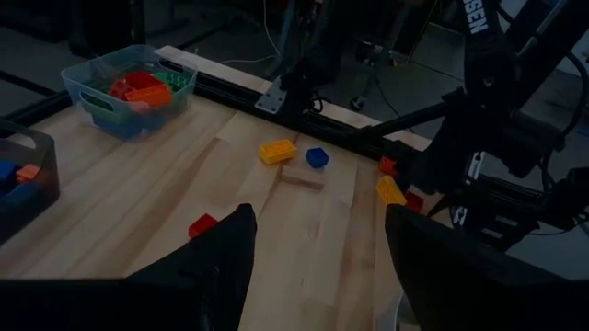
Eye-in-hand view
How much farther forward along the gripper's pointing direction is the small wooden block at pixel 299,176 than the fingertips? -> about 390mm
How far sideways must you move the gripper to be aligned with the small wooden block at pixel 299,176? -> left by 6mm
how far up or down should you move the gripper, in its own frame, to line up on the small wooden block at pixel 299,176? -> down by 136mm
